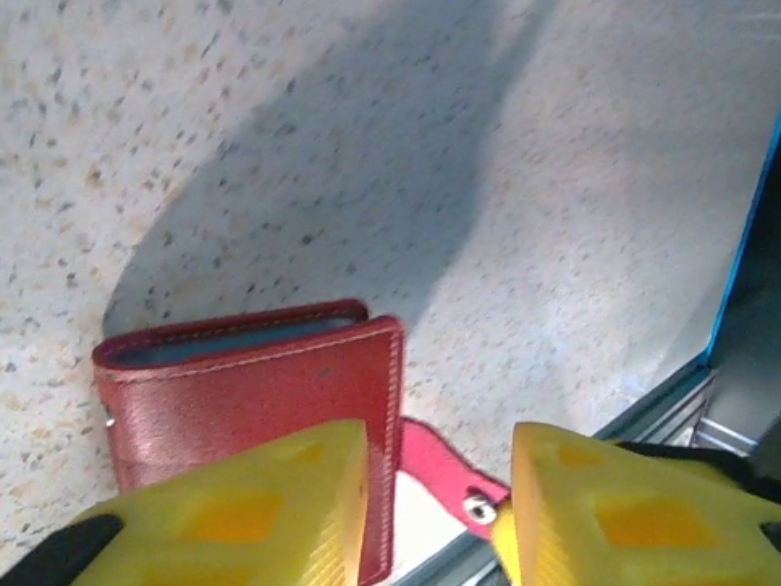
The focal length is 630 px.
The scene depth at the red wallet is 15.4 centimetres.
The horizontal offset in the image from the tool tip to the red wallet is 5.9 centimetres left.
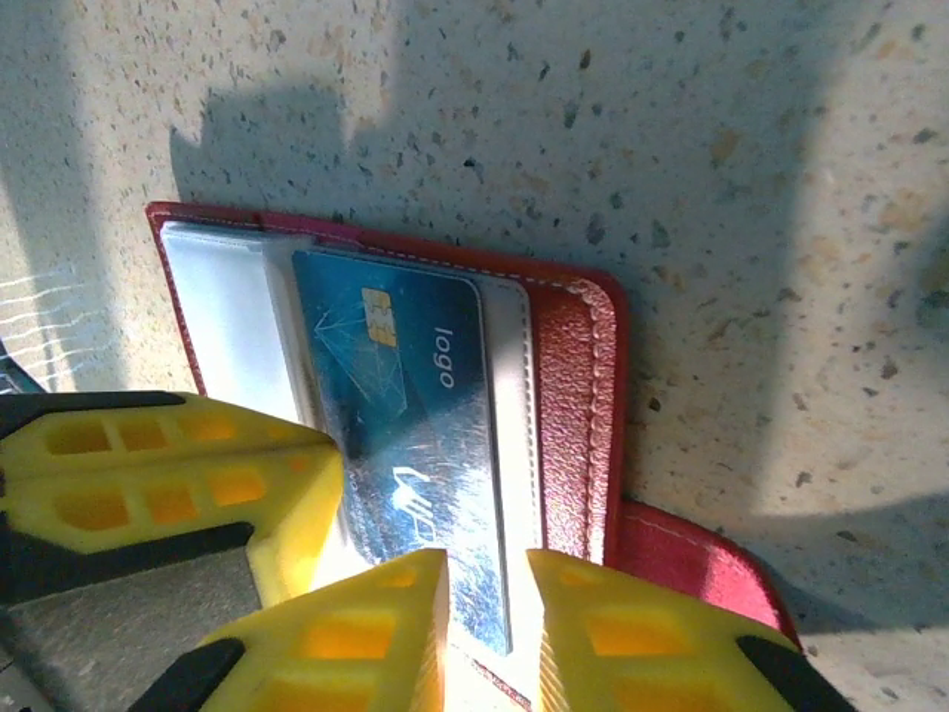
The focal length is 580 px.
The scene depth at the wallet is 9.0 centimetres.
The horizontal offset in the image from the tool tip to the blue card is 1.7 centimetres left.
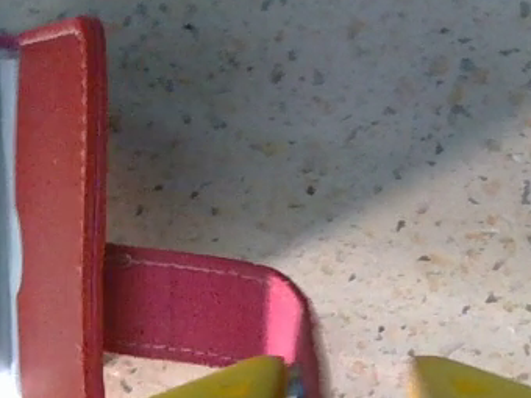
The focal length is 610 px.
The scene depth at the card holder near 81,295 is 11.9 centimetres.
The horizontal offset in the image from the tool tip to the card holder near 81,295 is 5.2 centimetres left.
